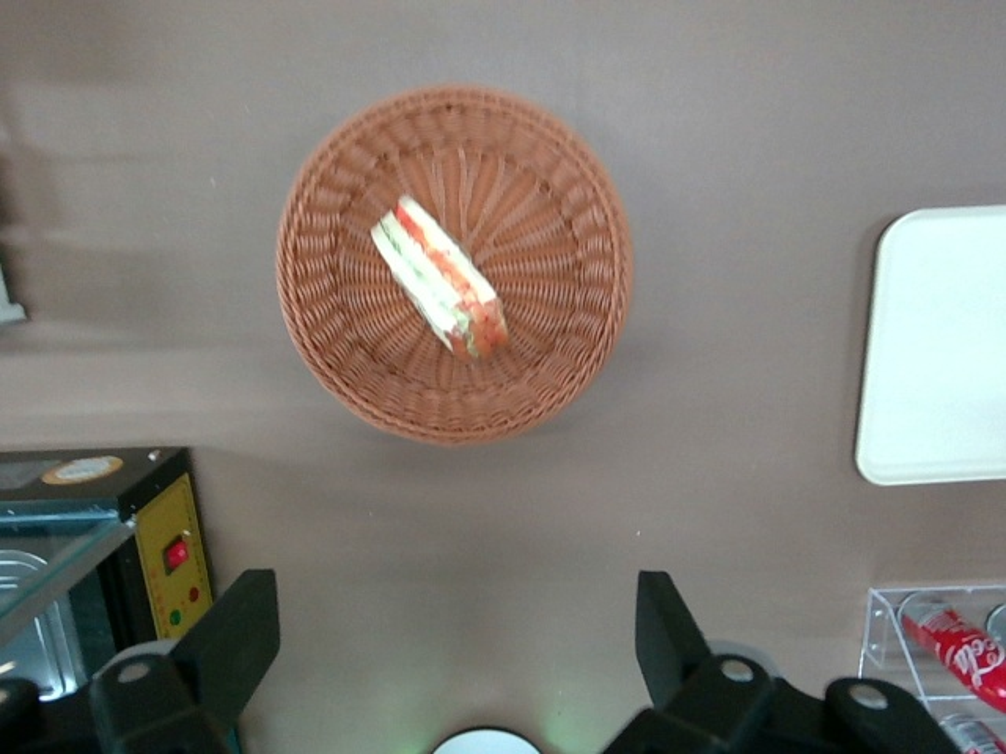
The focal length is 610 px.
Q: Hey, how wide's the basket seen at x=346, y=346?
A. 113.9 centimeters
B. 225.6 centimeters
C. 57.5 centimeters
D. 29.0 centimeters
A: D. 29.0 centimeters
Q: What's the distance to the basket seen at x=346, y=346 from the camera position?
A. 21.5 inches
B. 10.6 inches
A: A. 21.5 inches
